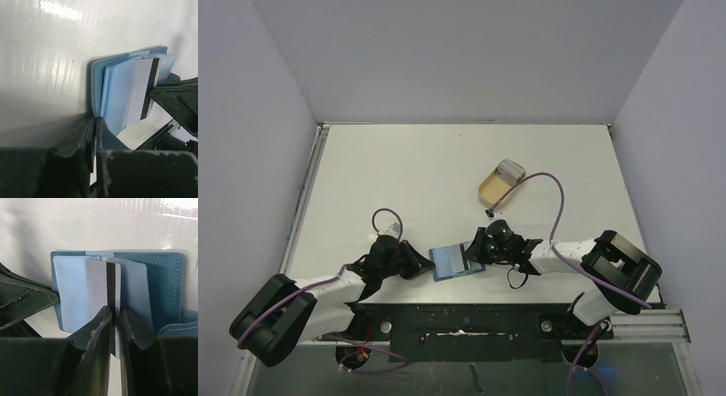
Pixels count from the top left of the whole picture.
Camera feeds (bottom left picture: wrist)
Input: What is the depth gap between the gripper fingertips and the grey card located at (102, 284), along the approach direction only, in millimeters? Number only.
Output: 19
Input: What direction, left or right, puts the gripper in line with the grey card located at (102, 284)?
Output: left
